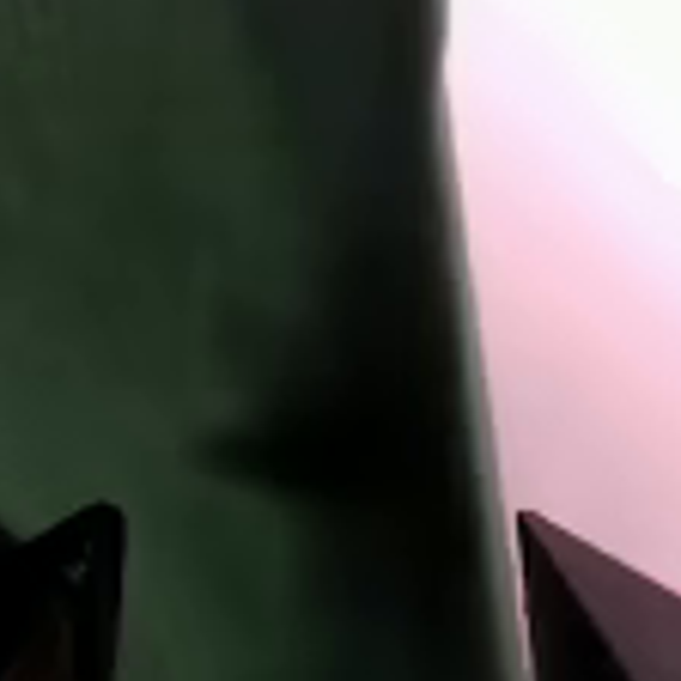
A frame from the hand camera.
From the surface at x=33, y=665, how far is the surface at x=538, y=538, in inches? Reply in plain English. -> They're about 2.3 inches apart.
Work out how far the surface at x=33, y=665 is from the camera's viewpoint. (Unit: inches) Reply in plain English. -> I'd say 5.1 inches.
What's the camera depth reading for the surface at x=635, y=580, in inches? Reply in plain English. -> Looks like 5.6 inches.
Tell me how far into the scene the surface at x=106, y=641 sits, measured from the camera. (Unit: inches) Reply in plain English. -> I'd estimate 6.2 inches.
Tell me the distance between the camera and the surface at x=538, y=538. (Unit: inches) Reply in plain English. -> That's 6.1 inches.
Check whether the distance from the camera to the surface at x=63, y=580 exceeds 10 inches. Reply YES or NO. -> NO
